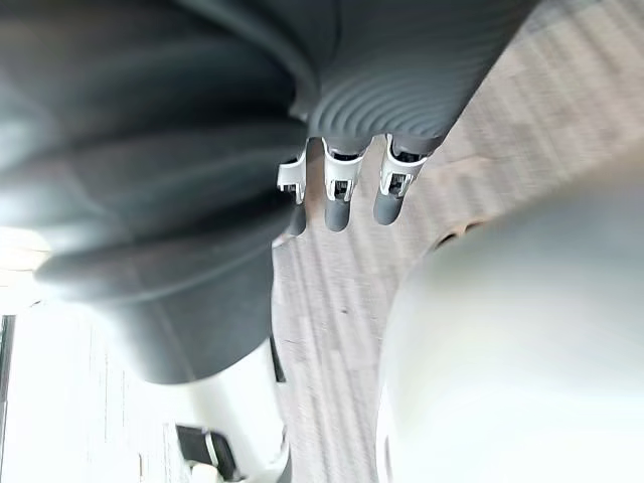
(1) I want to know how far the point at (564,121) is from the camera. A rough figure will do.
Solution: The distance from the camera to the point at (564,121) is 56 cm.
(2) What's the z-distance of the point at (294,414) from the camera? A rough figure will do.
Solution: The camera's distance to the point at (294,414) comes out to 70 cm.
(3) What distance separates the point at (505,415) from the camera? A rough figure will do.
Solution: From the viewpoint of this photo, the point at (505,415) is 12 cm away.
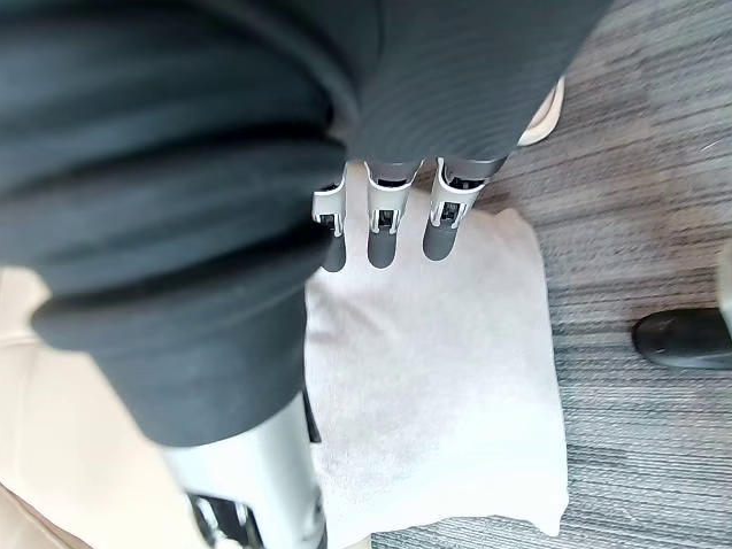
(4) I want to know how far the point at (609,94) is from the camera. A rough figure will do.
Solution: The distance from the camera to the point at (609,94) is 49 cm.
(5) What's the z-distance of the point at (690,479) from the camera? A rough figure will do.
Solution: The camera's distance to the point at (690,479) comes out to 38 cm.
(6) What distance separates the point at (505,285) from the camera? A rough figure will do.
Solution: From the viewpoint of this photo, the point at (505,285) is 37 cm away.
